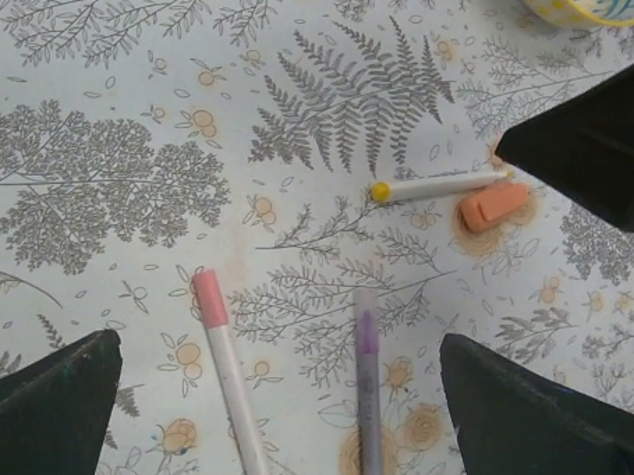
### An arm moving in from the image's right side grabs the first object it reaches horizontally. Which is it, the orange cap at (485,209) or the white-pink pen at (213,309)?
the orange cap

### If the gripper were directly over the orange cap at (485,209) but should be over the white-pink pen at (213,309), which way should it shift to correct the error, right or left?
left

